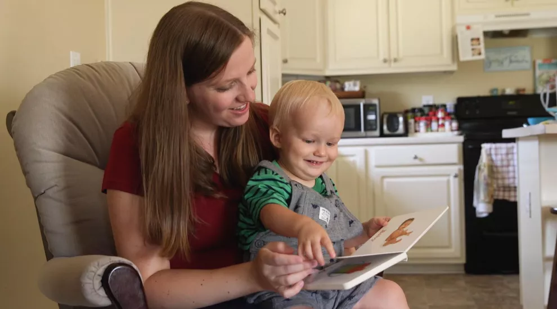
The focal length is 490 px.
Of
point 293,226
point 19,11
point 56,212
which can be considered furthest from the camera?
point 19,11

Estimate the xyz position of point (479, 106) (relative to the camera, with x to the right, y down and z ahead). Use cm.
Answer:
(138, -33, 336)

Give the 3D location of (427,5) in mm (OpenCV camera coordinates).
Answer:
(1067, -1063, 3488)

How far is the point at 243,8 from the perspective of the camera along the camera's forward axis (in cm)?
240

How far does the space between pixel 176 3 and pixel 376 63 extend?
5.74 feet

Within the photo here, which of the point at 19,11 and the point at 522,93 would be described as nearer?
the point at 19,11

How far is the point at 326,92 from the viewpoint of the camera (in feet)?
3.47

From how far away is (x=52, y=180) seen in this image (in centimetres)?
103

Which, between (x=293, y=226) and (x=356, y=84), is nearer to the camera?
(x=293, y=226)

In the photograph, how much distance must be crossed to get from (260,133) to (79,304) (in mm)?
547

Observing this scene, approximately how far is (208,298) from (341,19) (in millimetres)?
3044

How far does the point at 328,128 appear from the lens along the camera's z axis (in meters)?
1.01

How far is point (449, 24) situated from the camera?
11.3 feet

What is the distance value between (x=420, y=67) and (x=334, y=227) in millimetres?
2792

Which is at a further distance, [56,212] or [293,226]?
[56,212]

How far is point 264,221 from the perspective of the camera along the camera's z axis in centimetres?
88

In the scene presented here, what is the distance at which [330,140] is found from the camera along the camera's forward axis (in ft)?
3.38

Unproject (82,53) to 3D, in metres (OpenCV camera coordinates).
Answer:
(-0.83, -0.43, 2.07)

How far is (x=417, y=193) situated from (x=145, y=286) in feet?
8.37

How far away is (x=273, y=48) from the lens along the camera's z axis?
285 centimetres

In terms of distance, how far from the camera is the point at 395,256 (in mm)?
735

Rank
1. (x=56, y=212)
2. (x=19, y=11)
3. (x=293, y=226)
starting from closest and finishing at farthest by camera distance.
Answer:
1. (x=293, y=226)
2. (x=56, y=212)
3. (x=19, y=11)

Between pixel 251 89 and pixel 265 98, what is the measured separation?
1.60 metres
